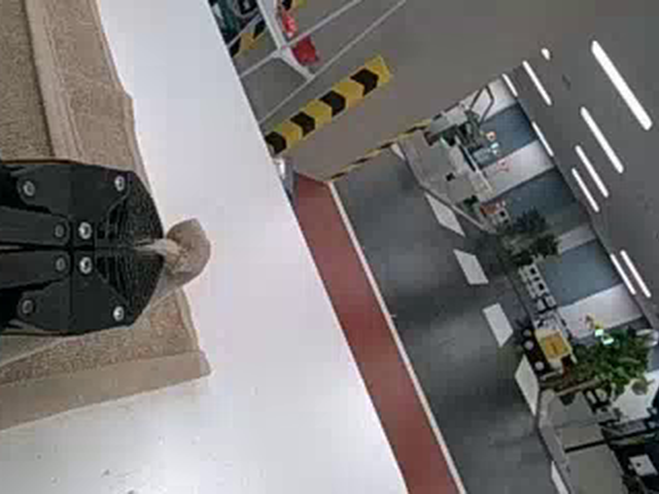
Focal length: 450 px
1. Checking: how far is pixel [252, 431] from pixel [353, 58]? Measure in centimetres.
214.5 cm.
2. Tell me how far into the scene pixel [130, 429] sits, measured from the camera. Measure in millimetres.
217 mm.
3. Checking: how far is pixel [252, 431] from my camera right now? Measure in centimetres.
28.7 cm.
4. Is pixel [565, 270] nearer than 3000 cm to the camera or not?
Yes.
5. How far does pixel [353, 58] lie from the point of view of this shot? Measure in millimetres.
2160 mm.
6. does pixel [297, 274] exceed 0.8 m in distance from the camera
No.
